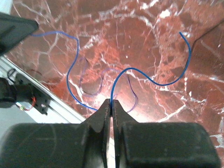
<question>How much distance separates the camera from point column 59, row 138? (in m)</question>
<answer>about 0.031 m</answer>
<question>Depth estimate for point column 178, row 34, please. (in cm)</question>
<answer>about 28.5 cm</answer>
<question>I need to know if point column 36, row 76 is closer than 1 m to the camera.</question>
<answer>yep</answer>
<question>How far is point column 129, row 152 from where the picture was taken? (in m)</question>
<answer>about 0.030 m</answer>
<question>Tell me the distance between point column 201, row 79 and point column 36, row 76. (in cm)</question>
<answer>about 49.7 cm</answer>
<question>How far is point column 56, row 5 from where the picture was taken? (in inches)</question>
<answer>about 17.0 in</answer>
